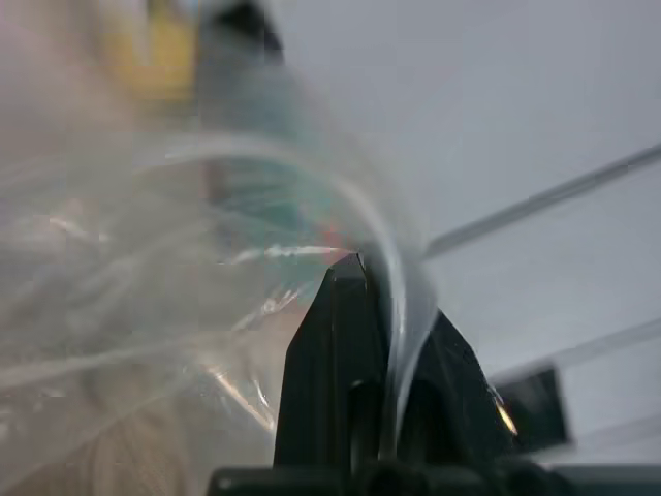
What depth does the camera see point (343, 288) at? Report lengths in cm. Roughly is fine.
about 8 centimetres
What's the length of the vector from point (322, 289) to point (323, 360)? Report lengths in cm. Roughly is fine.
about 2 centimetres
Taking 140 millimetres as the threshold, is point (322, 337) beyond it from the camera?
no
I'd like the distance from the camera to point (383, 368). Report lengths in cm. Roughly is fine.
about 6 centimetres
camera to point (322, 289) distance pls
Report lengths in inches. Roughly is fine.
about 3 inches
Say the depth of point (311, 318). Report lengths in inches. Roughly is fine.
about 3 inches
